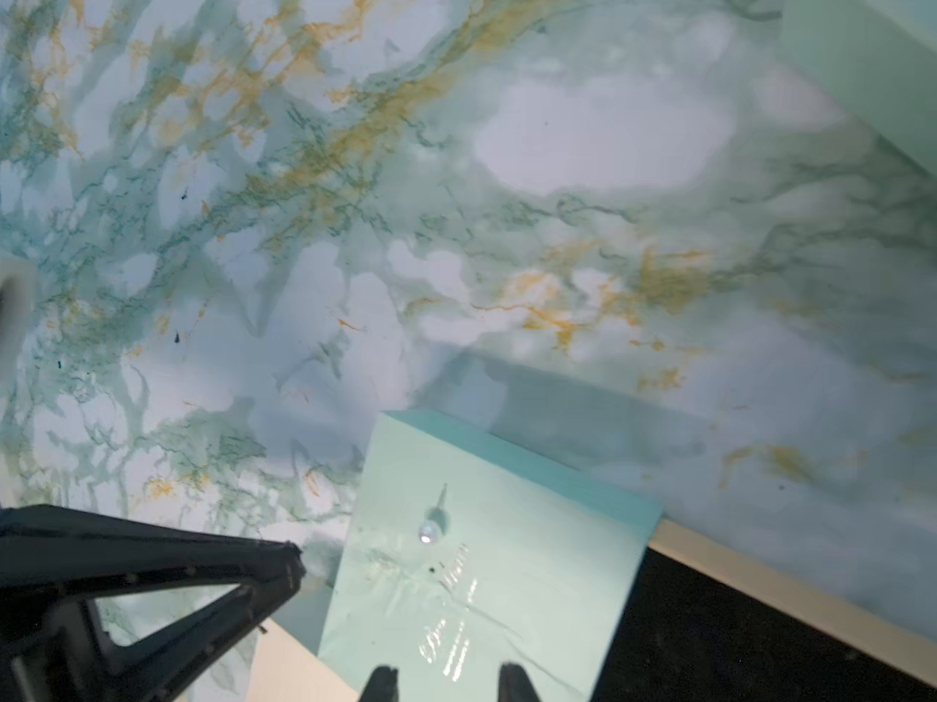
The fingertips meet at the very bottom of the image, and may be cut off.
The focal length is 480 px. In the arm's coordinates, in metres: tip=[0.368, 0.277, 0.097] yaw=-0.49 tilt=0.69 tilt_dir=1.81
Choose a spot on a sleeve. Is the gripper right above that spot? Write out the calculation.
Sleeve: at (486, 594)
Spot straight below the gripper: (524, 610)
Gap right in the image ~ -0.013 m
Gap up in the image ~ 0.002 m
Image right, in the arm's axes = (cos(yaw), sin(yaw)) = (cos(-0.49), sin(-0.49)) = (0.882, -0.471)
Image up, in the arm's axes = (-sin(yaw), cos(yaw)) = (0.471, 0.882)
Move = gap right * image right + gap up * image up = -0.013 * (0.882, -0.471) + 0.002 * (0.471, 0.882) = (-0.011, 0.008) m
Goal = tip + move = (0.368, 0.277) + (-0.011, 0.008) = (0.357, 0.285) m
Length of the move = sqrt((-0.011)**2 + 0.008**2) = 0.014 m
Lined up (within 0.02 m)? 0.014 < 0.02, so yes
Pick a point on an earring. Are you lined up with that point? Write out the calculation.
Earring: at (429, 530)
Spot straight below the gripper: (524, 610)
Gap right in the image ~ -0.031 m
Gap up in the image ~ 0.020 m
Image right, in the arm's axes = (cos(yaw), sin(yaw)) = (cos(-0.49), sin(-0.49)) = (0.882, -0.471)
Image up, in the arm's axes = (-sin(yaw), cos(yaw)) = (0.471, 0.882)
Move = gap right * image right + gap up * image up = -0.031 * (0.882, -0.471) + 0.020 * (0.471, 0.882) = (-0.018, 0.032) m
Goal = tip + move = (0.368, 0.277) + (-0.018, 0.032) = (0.350, 0.309) m
Length of the move = sqrt((-0.018)**2 + 0.032**2) = 0.037 m
Lined up (within 0.02 m)? 0.037 >= 0.02, so no
